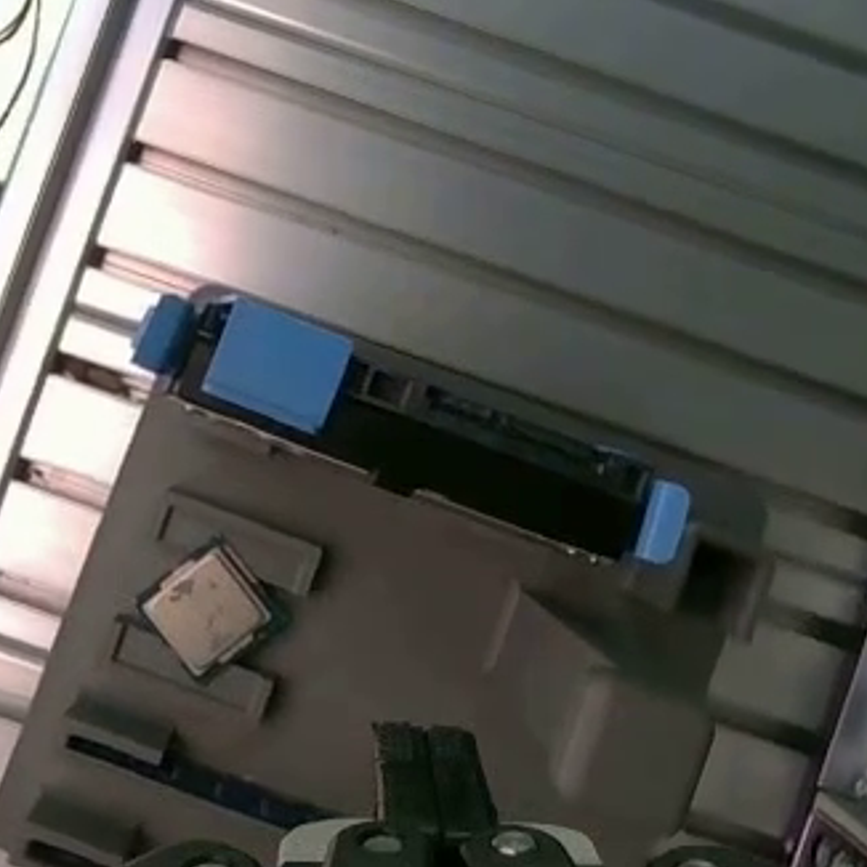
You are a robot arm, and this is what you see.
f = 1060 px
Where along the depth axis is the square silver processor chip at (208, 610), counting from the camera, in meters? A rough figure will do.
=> The camera sees the square silver processor chip at (208, 610) at a depth of 0.35 m.
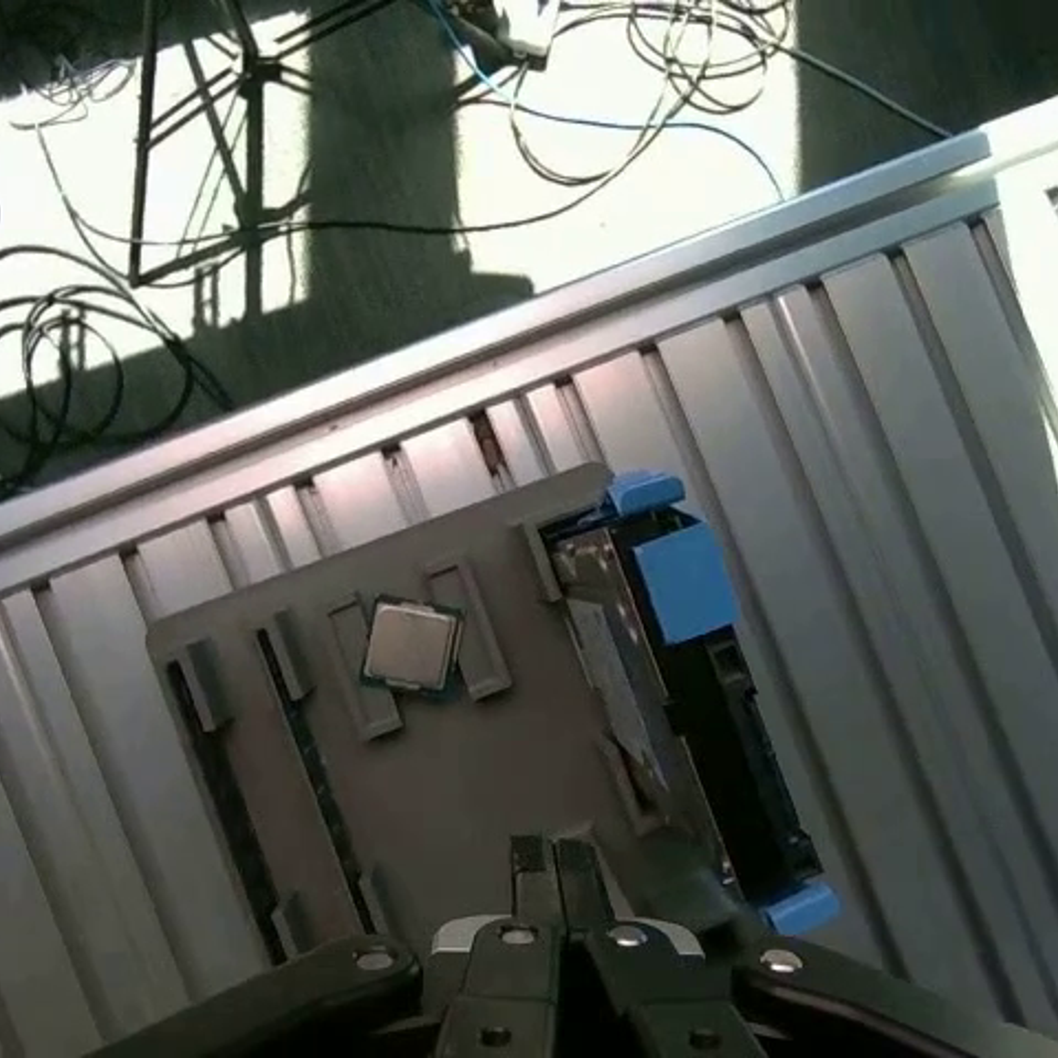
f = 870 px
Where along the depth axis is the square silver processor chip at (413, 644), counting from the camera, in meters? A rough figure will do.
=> The camera sees the square silver processor chip at (413, 644) at a depth of 0.35 m.
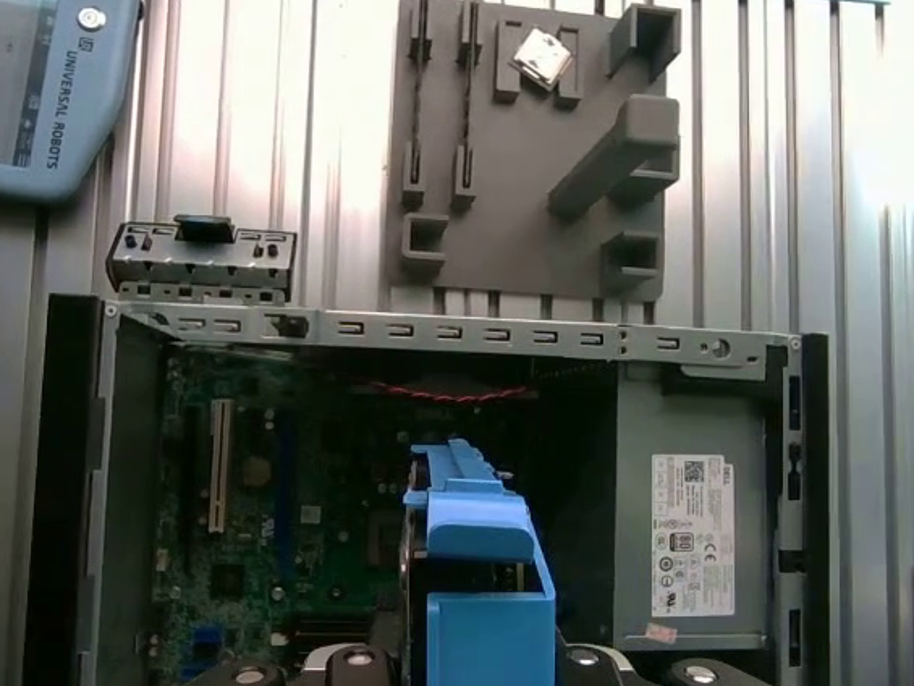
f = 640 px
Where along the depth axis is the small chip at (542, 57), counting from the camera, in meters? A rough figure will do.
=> The camera sees the small chip at (542, 57) at a depth of 0.46 m.
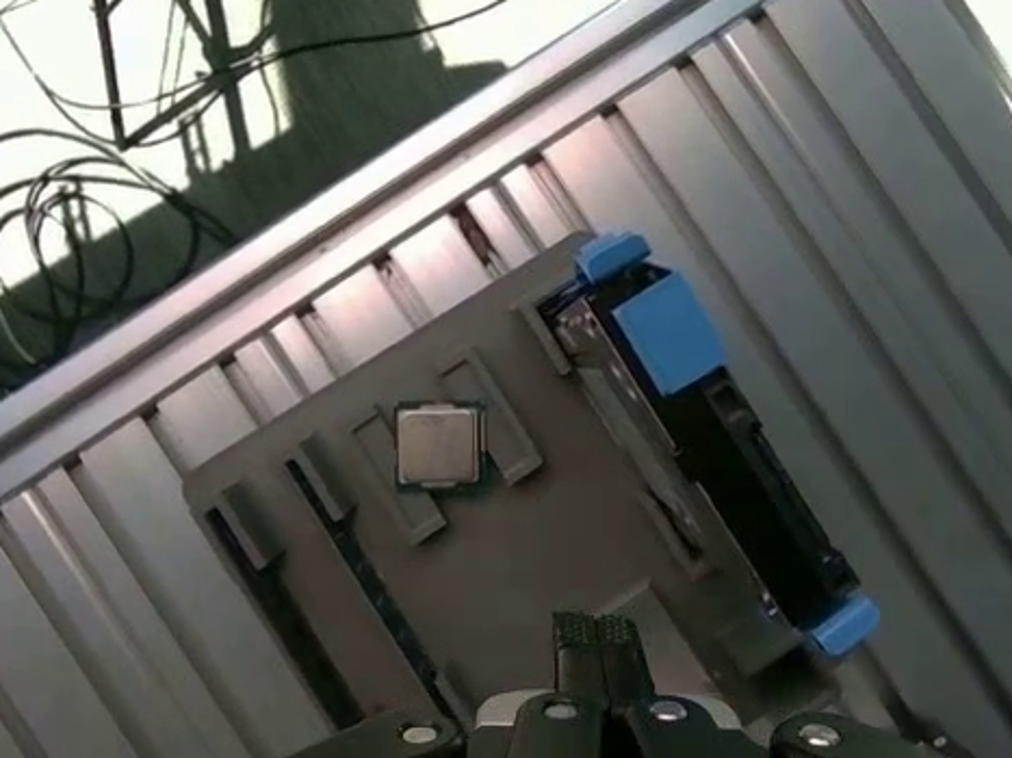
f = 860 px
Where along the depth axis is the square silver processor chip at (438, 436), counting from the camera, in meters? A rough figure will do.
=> The camera sees the square silver processor chip at (438, 436) at a depth of 0.35 m.
